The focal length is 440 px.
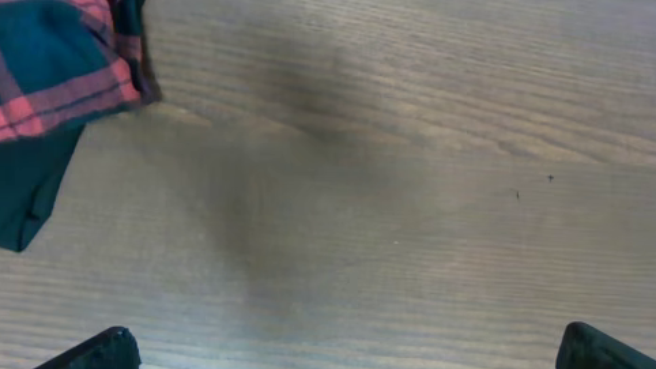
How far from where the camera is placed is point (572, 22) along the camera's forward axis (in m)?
0.432

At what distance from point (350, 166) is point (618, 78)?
11.36 inches

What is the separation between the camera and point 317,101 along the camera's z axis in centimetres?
36.6

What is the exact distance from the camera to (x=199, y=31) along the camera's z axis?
14.48 inches

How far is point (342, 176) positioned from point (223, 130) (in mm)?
99

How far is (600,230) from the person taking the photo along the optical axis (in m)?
0.373

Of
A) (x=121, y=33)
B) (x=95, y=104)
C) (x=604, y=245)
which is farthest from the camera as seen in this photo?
(x=604, y=245)

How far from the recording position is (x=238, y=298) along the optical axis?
315 millimetres

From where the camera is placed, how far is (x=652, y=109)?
1.371 ft

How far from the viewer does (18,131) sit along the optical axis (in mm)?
271

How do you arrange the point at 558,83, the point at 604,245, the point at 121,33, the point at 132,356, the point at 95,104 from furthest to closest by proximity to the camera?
the point at 558,83 → the point at 604,245 → the point at 121,33 → the point at 95,104 → the point at 132,356

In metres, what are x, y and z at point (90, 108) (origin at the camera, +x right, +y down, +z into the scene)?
(-0.153, -0.049, 0.288)

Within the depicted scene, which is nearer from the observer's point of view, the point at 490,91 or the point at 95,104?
the point at 95,104

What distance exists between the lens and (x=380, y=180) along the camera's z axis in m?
0.355

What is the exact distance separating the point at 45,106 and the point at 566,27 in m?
0.450

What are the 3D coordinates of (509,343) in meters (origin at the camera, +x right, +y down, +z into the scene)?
(0.140, 0.123, 0.334)

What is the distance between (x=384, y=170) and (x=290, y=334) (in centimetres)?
14.5

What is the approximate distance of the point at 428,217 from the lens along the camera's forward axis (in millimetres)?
353

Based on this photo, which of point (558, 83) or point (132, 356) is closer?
point (132, 356)

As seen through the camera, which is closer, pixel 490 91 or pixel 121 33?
pixel 121 33

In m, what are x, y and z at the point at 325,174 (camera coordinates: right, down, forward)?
(-0.001, -0.007, 0.350)

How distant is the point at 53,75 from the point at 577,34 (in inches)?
17.66

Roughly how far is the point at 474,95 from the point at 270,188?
19.9 centimetres
